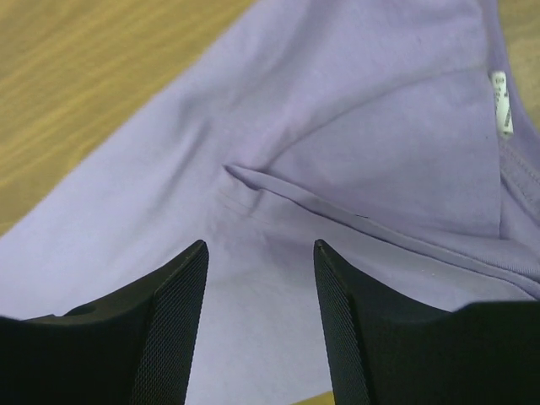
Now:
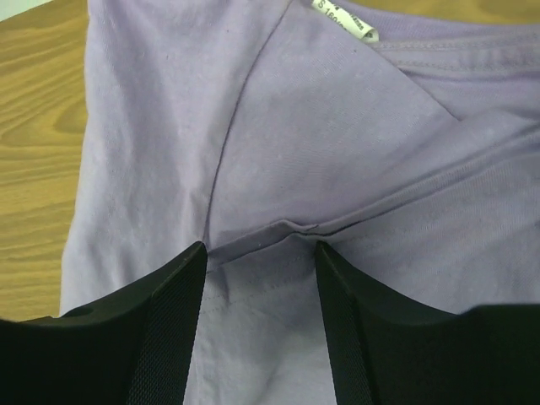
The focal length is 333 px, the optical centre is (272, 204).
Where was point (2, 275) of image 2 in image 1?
[18, 70]
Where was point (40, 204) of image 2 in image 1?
out of view
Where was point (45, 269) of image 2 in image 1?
[49, 47]
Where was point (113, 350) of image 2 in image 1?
on the gripper
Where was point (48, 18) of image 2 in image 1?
out of view
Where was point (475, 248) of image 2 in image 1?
out of view
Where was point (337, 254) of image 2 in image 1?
on the gripper
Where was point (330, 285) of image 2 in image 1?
on the gripper
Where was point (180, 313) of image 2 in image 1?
on the gripper
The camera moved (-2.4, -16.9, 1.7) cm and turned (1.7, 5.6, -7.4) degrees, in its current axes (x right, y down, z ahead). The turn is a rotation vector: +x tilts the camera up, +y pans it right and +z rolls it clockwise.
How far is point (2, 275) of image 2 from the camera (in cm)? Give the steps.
Match in image 1: (18, 70)
Lens distortion: small
With the camera's turn undone = (18, 70) rotated by (-1.7, -5.6, 7.4) degrees = (-13, 35)
Shift in y = 35 - 275 = -240 px
Pixels from centre = 35 - 204 = -169 px
Depth = (focal length * move down - pixels from centre * move ahead) / shift = (333 * (-16.9) - (-169) * 1.7) / (-240) = (-5627.7 - (-287.3)) / (-240) = -5340.4 / (-240) = 22.3 cm
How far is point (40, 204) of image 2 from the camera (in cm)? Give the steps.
Match in image 1: out of view, so can't triangulate
Estimated depth ~ 19.9 cm
